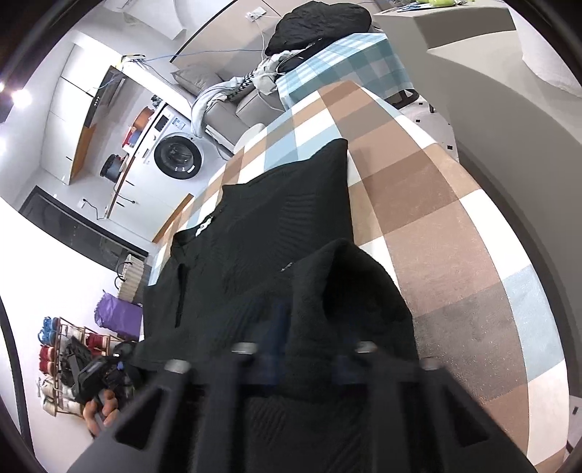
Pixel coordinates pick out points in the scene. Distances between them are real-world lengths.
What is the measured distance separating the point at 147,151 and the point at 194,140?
1.876 ft

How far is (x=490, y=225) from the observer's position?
0.111 meters

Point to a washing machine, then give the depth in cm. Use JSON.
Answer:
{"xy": [178, 155], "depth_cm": 189.4}

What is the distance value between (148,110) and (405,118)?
8.358 feet

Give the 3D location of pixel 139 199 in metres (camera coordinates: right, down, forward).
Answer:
(-2.062, -0.662, 2.219)

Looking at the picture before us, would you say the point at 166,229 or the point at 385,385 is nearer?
the point at 385,385

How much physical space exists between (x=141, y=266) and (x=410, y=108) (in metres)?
2.142

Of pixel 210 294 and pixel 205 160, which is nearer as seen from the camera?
pixel 210 294

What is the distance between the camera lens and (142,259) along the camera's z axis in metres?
2.746

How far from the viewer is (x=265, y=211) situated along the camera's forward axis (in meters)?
0.261

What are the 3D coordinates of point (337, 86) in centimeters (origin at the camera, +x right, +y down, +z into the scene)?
(6.8, -31.7, 33.6)

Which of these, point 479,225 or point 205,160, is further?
point 205,160

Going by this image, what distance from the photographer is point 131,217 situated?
2.402m

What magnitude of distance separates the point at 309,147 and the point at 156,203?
2797 millimetres

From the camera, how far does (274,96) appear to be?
138.1 cm

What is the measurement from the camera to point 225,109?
1451 millimetres

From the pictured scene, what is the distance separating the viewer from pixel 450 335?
0.106 metres

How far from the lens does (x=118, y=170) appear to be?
1.868 metres

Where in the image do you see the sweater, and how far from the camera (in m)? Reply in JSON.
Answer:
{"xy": [276, 226], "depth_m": 0.234}
